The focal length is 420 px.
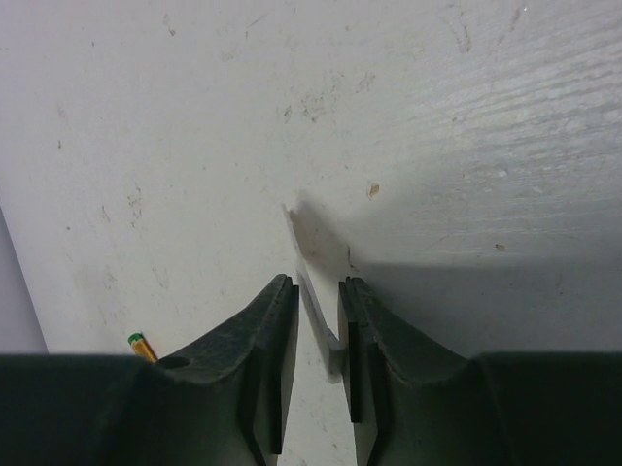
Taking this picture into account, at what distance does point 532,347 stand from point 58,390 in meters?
0.111

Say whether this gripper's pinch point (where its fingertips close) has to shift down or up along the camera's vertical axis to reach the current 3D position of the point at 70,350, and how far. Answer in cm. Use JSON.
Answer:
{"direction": "down", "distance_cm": 14.6}

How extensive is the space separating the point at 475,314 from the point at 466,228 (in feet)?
0.083

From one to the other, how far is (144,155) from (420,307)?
0.194 m

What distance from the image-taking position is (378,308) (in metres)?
0.109

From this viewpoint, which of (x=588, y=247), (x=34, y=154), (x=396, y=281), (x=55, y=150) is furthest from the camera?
(x=34, y=154)

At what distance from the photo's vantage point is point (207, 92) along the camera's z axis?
190mm

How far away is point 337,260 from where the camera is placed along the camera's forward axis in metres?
0.155

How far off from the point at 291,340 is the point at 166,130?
5.57 inches

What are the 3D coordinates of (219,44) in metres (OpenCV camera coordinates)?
(-0.038, -0.078, 0.175)

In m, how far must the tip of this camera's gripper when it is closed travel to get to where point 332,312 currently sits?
0.021

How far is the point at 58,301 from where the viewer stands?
567 millimetres

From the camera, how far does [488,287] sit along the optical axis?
114 mm

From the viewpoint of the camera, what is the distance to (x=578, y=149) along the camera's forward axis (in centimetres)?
9.0

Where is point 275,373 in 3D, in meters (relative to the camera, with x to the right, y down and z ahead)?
(-0.009, 0.035, 0.107)

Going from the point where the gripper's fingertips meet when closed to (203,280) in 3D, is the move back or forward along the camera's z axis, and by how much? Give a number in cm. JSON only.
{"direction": "forward", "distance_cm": 8.9}

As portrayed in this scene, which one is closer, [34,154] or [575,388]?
[575,388]

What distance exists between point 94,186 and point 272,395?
295 mm

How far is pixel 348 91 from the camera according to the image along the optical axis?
0.133m

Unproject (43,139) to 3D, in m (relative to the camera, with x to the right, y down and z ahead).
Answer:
(-0.260, -0.091, 0.416)

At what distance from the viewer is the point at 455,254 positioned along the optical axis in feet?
0.392

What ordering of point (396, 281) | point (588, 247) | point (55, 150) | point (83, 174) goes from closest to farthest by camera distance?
point (588, 247) → point (396, 281) → point (83, 174) → point (55, 150)

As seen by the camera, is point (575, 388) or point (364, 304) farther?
point (364, 304)

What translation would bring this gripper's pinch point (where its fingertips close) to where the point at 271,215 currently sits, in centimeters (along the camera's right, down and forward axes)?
(-1.9, -2.5, 2.9)

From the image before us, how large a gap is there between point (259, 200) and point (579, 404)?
0.521ft

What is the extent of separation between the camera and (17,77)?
429 millimetres

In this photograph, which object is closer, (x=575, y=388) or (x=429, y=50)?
(x=575, y=388)
